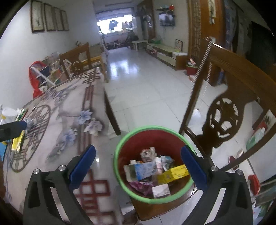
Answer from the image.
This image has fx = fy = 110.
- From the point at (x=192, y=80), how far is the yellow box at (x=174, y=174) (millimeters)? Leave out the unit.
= 1989
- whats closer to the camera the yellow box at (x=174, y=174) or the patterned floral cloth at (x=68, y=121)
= yellow box
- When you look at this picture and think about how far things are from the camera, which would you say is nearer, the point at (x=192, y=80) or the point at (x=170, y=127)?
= point at (x=170, y=127)
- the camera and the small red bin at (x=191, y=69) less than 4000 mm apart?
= yes
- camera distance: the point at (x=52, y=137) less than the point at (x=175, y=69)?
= yes
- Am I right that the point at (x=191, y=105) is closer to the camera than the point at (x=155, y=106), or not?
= yes
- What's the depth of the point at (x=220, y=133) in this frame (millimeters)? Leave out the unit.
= 332
